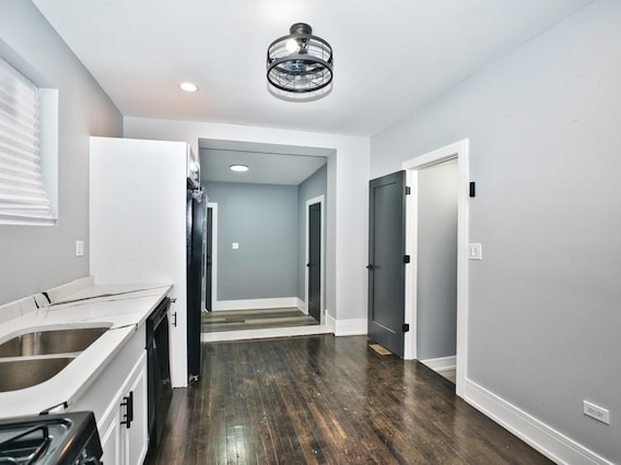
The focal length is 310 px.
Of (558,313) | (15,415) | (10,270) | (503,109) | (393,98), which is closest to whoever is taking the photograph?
(15,415)

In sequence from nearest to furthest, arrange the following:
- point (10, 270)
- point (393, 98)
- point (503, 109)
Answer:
point (10, 270) < point (503, 109) < point (393, 98)

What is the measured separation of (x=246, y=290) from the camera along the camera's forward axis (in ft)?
19.6

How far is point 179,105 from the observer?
301 centimetres

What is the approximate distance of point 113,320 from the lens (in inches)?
59.1

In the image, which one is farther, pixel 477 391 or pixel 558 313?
pixel 477 391

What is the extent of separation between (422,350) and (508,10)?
9.92 feet

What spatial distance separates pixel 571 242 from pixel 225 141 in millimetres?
3251

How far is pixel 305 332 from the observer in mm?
4204

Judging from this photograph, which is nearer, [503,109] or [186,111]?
[503,109]

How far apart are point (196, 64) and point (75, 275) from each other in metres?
1.82

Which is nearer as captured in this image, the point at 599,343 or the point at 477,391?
the point at 599,343

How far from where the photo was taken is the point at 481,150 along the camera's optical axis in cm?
245

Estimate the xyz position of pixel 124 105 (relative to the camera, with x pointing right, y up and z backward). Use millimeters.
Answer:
(-1868, 1273, -2996)

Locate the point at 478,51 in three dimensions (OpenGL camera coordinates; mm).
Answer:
(1169, 1265, -2224)

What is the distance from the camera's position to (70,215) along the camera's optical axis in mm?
2099

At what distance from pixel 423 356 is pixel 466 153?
217 centimetres

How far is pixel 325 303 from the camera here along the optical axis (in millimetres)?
4834

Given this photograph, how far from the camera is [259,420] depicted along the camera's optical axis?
2173mm

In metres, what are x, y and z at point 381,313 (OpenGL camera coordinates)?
(0.84, -0.98, -3.75)

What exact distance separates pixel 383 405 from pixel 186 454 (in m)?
1.45

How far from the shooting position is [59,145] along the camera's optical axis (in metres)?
1.93

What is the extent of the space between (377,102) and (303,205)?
317cm
